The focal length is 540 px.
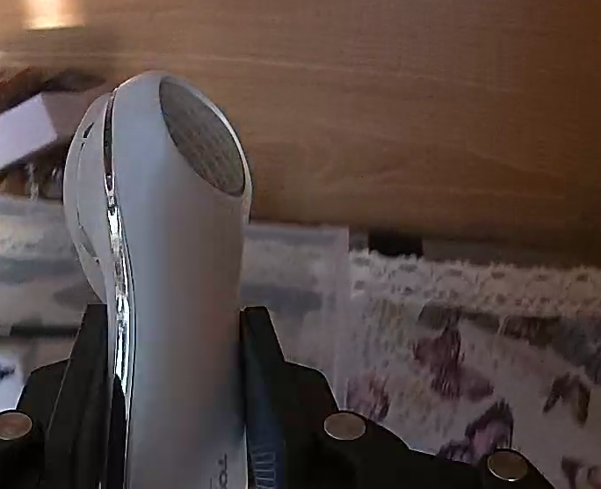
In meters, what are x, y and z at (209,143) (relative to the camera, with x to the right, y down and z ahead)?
(-0.019, -0.022, 0.115)

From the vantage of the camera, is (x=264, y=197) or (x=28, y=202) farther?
(x=264, y=197)

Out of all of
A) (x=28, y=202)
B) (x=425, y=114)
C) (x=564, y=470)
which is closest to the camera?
(x=564, y=470)

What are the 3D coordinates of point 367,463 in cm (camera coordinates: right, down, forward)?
(1.1, 3.1, 7.4)

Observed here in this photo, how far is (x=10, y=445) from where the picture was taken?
0.216 ft

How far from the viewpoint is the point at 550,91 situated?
0.347 meters

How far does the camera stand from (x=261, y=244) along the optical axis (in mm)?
363

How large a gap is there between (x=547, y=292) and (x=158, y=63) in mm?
315

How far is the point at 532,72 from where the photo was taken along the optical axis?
0.342 m

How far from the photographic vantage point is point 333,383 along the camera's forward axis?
29.0 cm

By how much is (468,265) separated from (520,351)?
0.238 feet

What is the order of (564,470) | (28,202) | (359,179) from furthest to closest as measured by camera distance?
(359,179)
(28,202)
(564,470)

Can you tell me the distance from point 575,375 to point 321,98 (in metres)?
0.251

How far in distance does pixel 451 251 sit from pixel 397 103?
0.111 meters

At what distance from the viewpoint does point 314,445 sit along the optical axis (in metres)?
0.079

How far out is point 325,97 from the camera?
0.368 meters

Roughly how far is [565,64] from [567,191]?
0.331 feet

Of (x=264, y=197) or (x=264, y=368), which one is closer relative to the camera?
(x=264, y=368)

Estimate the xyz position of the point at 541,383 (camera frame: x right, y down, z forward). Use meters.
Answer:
(0.147, 0.083, 0.294)

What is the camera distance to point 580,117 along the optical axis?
355mm

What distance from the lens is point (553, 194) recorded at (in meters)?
0.394

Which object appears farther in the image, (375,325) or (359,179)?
(359,179)

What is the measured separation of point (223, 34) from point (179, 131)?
26.6 centimetres
